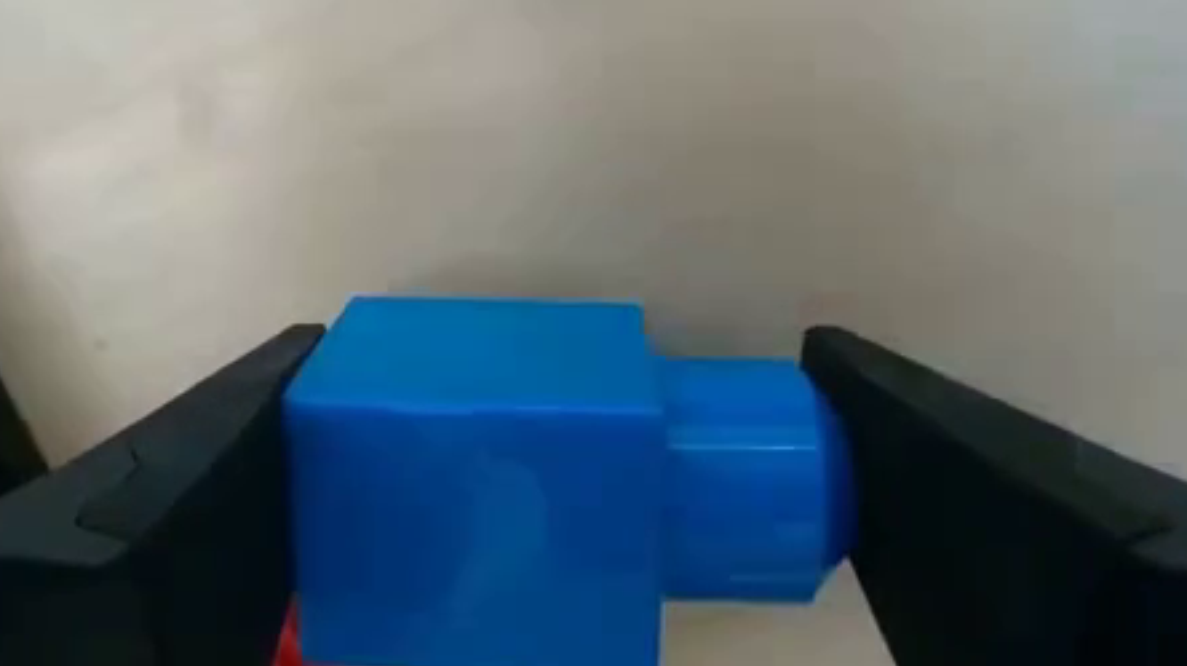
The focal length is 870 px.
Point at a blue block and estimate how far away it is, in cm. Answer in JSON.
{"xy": [546, 474], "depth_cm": 7.8}
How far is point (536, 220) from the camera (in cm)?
11.7
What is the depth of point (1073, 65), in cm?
10.2
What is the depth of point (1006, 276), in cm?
11.0
